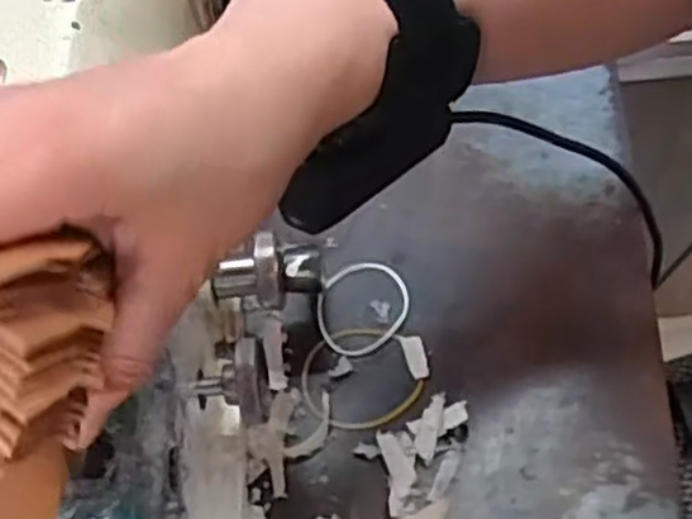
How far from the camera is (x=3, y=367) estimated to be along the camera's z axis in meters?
0.206

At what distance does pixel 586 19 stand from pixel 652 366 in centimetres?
17.3

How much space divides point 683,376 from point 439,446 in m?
0.134

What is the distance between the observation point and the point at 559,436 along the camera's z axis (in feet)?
1.270

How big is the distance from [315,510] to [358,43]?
0.210 meters

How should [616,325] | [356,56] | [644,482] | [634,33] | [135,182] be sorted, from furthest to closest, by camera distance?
[616,325] → [644,482] → [634,33] → [356,56] → [135,182]

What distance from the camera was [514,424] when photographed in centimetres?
39.5

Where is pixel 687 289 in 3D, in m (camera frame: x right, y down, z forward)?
(0.458, 0.040, 1.201)

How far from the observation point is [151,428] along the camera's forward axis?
287 millimetres

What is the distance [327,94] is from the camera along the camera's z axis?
0.256 m

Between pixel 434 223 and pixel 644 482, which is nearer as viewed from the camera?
pixel 644 482

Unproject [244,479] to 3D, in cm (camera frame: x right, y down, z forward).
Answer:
(-4.3, 9.3, 37.7)

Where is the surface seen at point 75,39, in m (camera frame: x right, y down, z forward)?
(-0.104, -0.084, 0.354)

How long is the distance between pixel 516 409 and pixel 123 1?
24.4 cm

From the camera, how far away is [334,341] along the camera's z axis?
1.396 feet

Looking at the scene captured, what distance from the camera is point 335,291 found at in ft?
1.447

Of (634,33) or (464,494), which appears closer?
(634,33)

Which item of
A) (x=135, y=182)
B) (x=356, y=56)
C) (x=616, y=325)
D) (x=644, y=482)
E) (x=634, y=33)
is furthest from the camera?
(x=616, y=325)

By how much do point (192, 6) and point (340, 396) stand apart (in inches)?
7.97

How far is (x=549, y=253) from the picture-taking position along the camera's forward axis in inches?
17.54

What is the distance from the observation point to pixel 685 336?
1249 mm

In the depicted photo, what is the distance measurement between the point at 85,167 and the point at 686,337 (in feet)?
3.830
